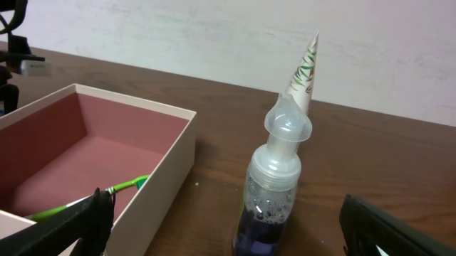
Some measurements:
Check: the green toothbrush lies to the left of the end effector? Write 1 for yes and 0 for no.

1

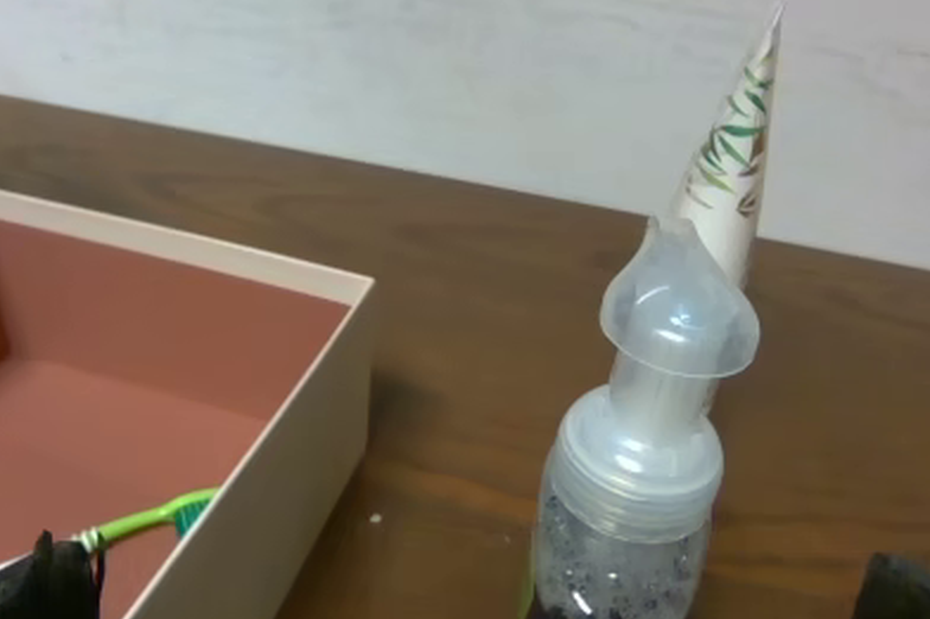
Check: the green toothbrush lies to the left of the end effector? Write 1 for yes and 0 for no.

1

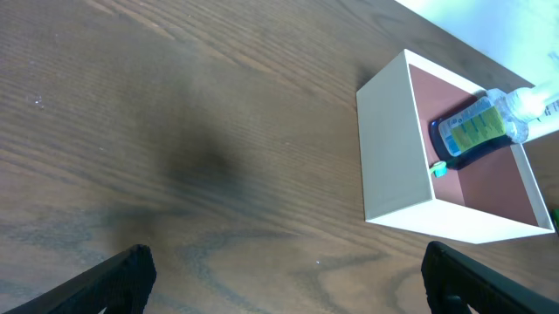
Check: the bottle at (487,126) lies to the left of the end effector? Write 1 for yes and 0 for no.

0

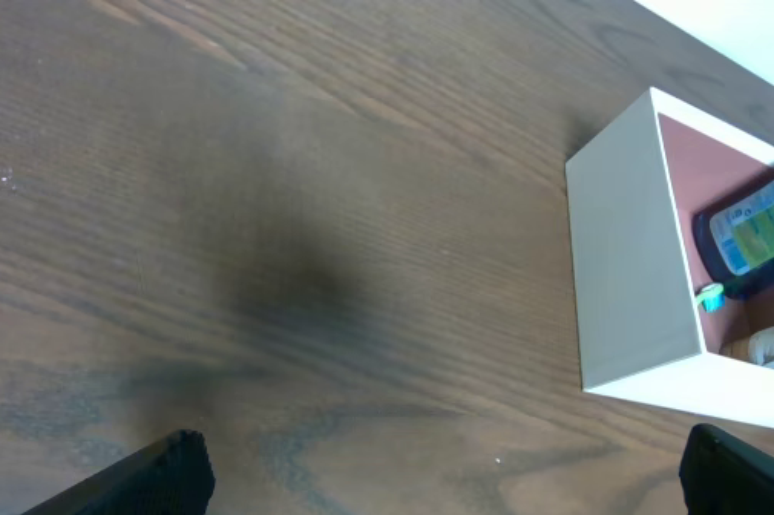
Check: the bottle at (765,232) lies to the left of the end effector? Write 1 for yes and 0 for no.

0

